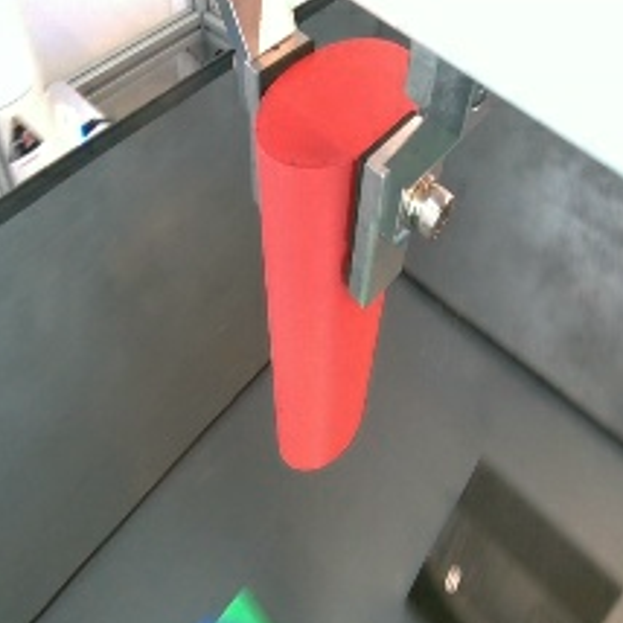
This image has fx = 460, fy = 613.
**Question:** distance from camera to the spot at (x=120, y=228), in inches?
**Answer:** about 15.5 in

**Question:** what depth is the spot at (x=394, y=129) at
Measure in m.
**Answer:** about 0.133 m

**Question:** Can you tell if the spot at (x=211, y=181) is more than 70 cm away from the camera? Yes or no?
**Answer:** no

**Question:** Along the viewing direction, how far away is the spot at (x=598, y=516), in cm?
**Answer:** about 40.7 cm

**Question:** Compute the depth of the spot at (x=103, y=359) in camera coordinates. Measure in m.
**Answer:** about 0.383 m

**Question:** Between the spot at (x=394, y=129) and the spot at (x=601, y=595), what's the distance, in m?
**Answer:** about 0.353 m

